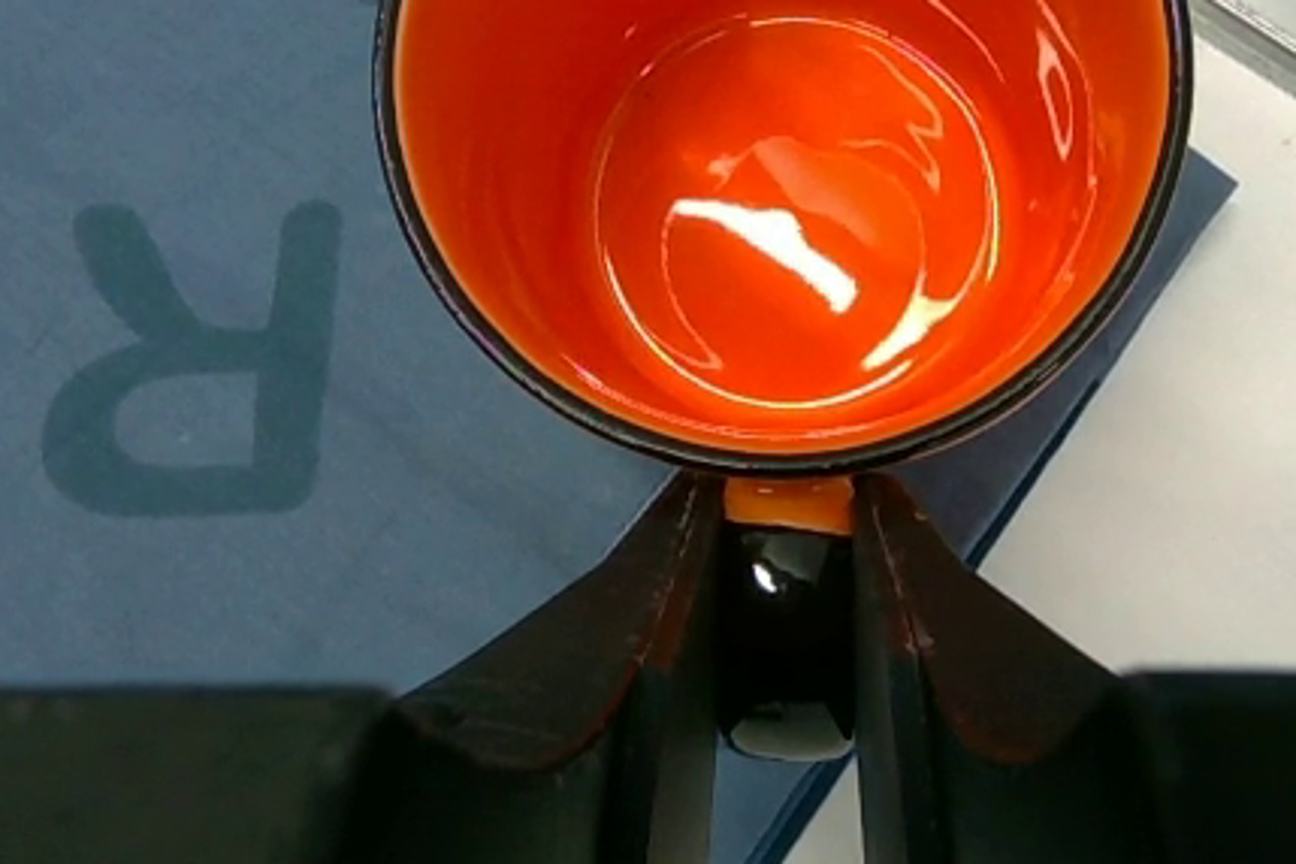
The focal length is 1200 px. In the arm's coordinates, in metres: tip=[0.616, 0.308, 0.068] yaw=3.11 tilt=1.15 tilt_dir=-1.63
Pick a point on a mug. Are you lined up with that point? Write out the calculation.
Mug: pixel (780, 58)
Spot straight below the gripper: (784, 491)
Error right in the picture ≈ -0.001 m
Error up in the picture ≈ 0.060 m
Picture right, in the arm's axes = (cos(yaw), sin(yaw)) = (cos(3.11), sin(3.11)) = (-1.000, 0.032)
Picture up, in the arm's axes = (-sin(yaw), cos(yaw)) = (-0.032, -1.000)
Move = error right * picture right + error up * picture up = -0.001 * (-1.000, 0.032) + 0.060 * (-0.032, -1.000) = (-0.001, -0.060) m
Goal = tip + move = (0.616, 0.308) + (-0.001, -0.060) = (0.615, 0.248) m
Distance to move = sqrt((-0.001)^2 + (-0.060)^2) = 0.060 m
Lined up (within 0.02 m)? 0.060 >= 0.02, so no
